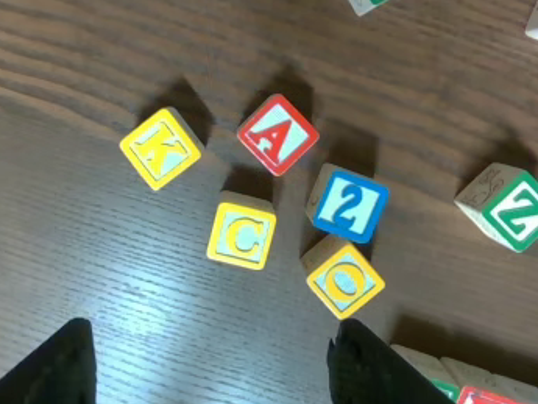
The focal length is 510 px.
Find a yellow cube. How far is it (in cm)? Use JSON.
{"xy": [161, 147], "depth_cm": 24.7}
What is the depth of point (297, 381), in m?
0.293
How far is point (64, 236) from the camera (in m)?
0.288
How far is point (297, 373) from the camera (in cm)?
29.3
